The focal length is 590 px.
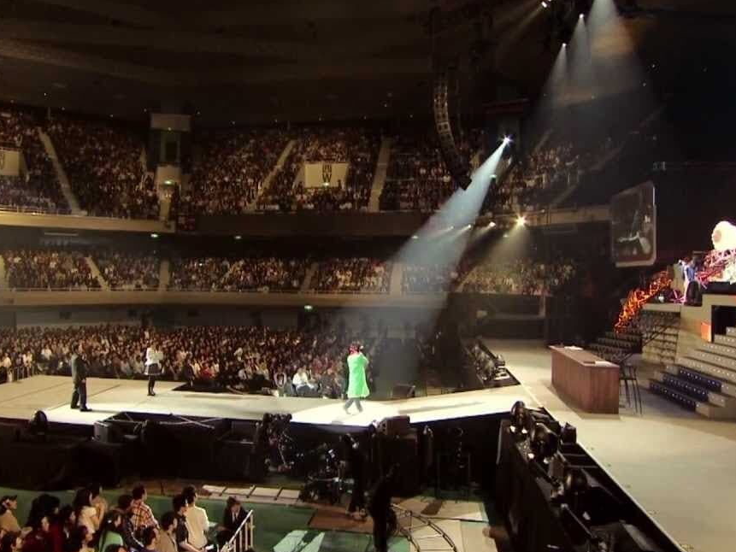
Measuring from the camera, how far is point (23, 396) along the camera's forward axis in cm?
1302

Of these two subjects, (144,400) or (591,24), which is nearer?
(144,400)

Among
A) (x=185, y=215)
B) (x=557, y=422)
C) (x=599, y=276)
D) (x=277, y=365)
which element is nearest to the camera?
(x=557, y=422)

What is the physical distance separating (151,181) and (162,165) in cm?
92

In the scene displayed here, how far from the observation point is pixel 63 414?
11.3 metres

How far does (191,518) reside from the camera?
642cm

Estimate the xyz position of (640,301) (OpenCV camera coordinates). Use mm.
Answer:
(7318, 684, 16677)

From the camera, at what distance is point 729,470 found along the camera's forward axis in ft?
22.7

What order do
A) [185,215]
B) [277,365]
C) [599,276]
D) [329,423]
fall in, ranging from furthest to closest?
[185,215] → [599,276] → [277,365] → [329,423]

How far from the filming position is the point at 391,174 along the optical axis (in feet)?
86.0

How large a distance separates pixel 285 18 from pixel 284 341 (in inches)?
440

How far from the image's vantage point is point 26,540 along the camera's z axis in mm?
5628

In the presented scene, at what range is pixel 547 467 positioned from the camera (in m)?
7.16

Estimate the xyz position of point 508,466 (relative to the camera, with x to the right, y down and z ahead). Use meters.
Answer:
(2.03, 2.80, 8.86)

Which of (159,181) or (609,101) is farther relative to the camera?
(159,181)

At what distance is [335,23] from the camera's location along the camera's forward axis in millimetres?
21158

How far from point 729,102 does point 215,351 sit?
15.8m

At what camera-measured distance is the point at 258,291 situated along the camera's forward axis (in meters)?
23.9

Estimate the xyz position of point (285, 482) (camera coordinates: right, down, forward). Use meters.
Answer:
(-1.50, 3.69, 10.46)

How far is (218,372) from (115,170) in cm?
1483

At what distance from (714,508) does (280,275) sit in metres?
20.2

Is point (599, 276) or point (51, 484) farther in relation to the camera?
point (599, 276)

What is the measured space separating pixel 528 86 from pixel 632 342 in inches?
445
